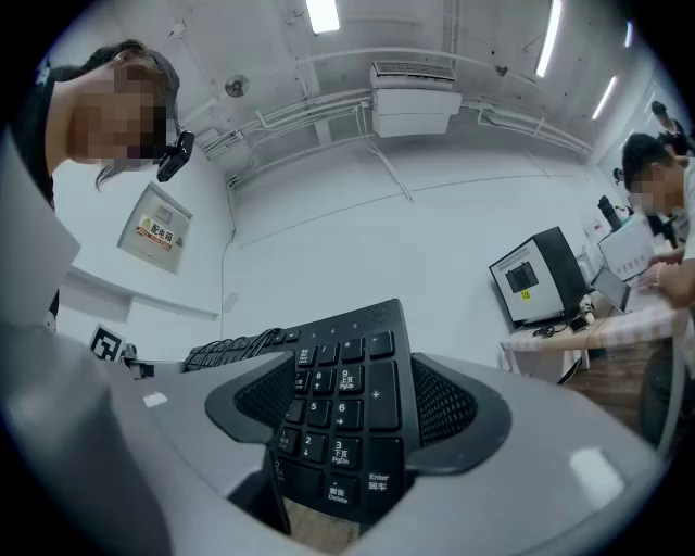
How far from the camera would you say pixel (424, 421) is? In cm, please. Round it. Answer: It's 6 centimeters away.
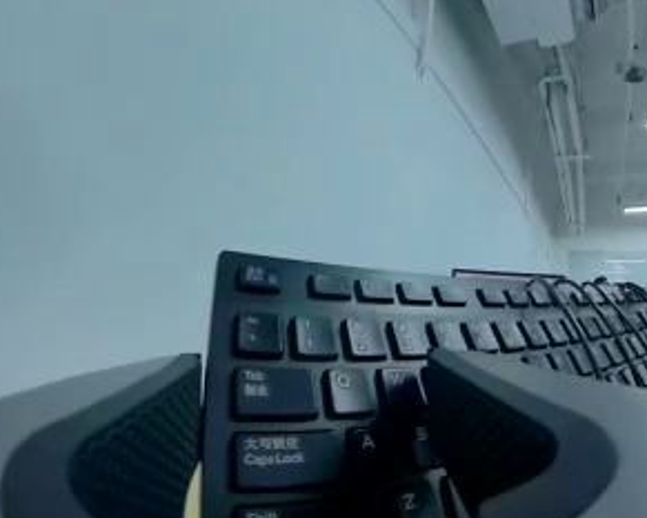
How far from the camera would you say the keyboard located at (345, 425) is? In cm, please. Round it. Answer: It's 9 centimeters away.
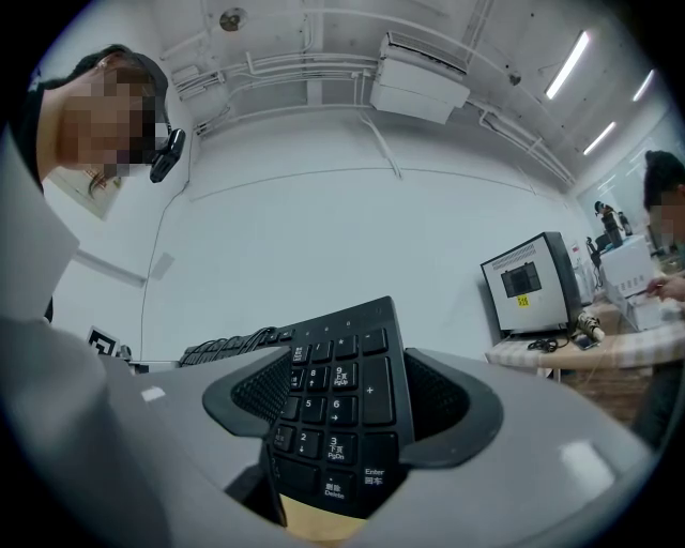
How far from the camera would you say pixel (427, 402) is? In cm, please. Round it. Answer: It's 6 centimeters away.
